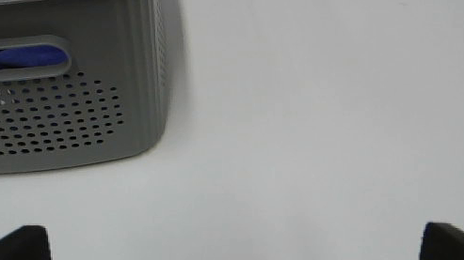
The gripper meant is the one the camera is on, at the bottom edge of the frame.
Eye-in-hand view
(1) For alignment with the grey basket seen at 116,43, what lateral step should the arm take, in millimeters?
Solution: left 82
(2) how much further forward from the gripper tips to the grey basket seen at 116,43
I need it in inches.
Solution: 9.3
